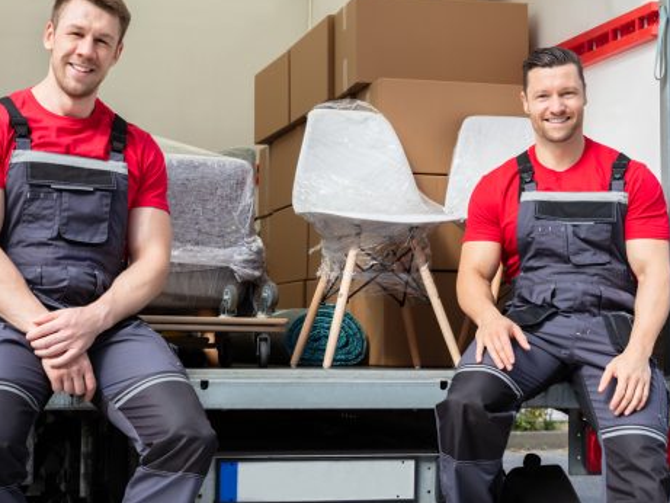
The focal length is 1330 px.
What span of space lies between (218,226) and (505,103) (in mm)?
1237

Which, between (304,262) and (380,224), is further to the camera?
(304,262)

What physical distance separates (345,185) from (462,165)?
0.44m

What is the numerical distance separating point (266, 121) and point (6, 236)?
3380 mm

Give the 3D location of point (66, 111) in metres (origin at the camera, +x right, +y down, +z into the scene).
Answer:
(-0.72, -0.38, 3.56)

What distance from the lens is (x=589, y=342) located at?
3665 millimetres

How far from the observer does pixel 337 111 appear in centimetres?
488

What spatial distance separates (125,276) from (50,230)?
9.4 inches

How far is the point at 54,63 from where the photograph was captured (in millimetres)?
3566

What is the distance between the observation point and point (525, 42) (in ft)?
17.5

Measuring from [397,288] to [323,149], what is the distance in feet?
1.89

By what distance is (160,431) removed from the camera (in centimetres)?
321

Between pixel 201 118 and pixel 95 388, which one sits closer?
pixel 95 388

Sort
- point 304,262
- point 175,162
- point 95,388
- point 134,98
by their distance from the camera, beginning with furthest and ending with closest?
point 134,98 > point 304,262 > point 175,162 > point 95,388

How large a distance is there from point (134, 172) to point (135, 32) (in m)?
3.77

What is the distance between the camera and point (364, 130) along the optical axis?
486 cm

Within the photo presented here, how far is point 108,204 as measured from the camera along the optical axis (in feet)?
11.4

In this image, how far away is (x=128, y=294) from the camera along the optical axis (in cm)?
347

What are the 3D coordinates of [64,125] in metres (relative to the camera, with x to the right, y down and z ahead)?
(-0.72, -0.34, 3.55)

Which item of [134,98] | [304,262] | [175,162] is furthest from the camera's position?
[134,98]

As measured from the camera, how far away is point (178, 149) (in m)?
5.15

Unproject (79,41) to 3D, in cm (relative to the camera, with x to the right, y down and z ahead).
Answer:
(-69, -56, 355)

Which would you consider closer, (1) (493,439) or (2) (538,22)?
(1) (493,439)
